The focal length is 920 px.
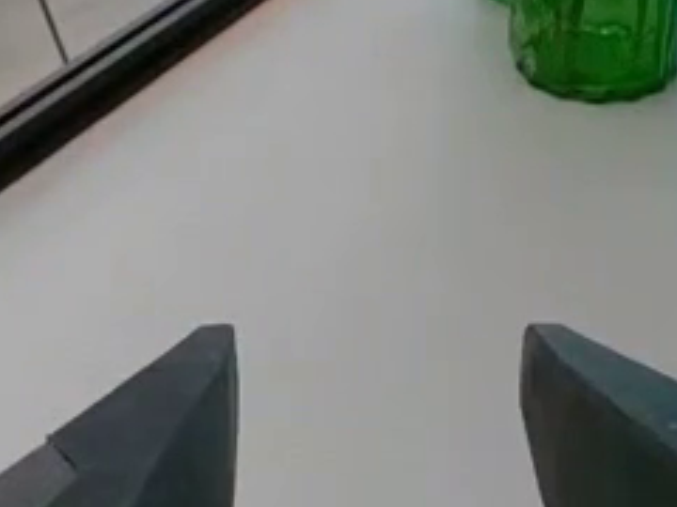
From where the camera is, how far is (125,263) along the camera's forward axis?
0.31 m

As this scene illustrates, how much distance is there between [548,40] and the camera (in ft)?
1.17

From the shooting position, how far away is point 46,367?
0.906 feet

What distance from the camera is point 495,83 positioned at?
0.38 m

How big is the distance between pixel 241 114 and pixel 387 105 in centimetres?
6.2

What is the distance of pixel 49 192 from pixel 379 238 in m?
0.13

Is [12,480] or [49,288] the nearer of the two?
[12,480]

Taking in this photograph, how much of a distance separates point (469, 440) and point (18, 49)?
8.527ft

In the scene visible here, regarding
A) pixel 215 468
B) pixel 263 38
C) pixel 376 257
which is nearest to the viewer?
pixel 215 468

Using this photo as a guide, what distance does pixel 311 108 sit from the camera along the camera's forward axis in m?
0.38

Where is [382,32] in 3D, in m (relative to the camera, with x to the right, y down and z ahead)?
(0.020, -0.104, 0.427)

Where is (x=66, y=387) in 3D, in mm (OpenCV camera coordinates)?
(-81, 40, 269)

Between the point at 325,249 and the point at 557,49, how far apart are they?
0.413 feet

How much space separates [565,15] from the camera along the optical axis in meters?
0.35

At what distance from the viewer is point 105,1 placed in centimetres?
275.7

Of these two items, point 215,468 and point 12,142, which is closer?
point 215,468

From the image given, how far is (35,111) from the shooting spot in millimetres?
369

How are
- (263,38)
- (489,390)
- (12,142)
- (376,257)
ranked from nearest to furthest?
(489,390), (376,257), (12,142), (263,38)

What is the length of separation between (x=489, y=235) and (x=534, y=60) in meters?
0.10

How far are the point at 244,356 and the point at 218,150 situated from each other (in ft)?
0.38

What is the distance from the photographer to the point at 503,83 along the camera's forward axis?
38.1cm

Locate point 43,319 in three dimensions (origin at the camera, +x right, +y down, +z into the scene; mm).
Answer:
(-96, 21, 293)
